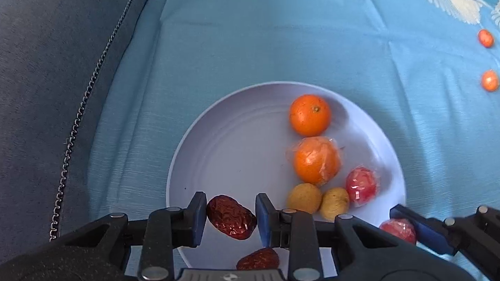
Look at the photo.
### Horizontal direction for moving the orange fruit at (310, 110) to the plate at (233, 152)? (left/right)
left

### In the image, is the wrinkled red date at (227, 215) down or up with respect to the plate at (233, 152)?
down

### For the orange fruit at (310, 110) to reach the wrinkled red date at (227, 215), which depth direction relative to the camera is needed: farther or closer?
closer

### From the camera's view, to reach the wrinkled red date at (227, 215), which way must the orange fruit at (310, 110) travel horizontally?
left

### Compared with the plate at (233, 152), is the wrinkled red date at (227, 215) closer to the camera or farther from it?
closer

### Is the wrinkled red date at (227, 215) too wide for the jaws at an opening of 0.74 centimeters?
yes

